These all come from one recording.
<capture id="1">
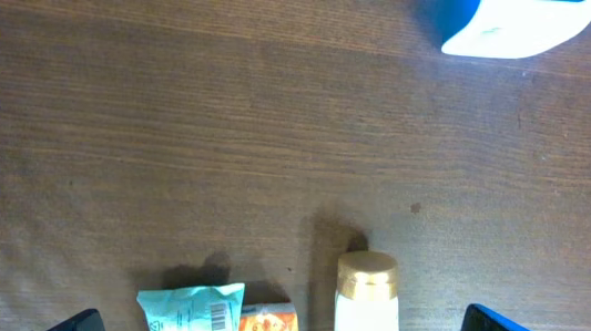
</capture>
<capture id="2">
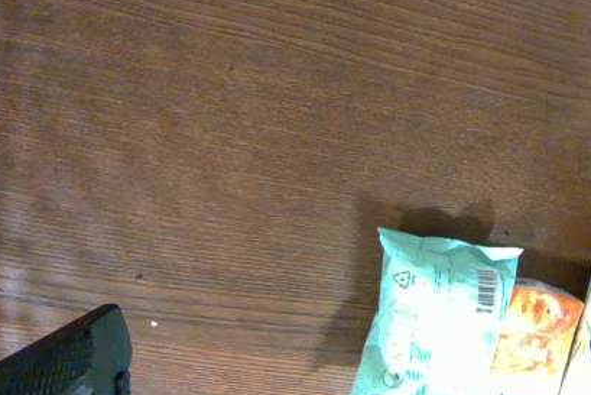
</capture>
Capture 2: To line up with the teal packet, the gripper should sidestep right.
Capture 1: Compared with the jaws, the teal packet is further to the left in the image.
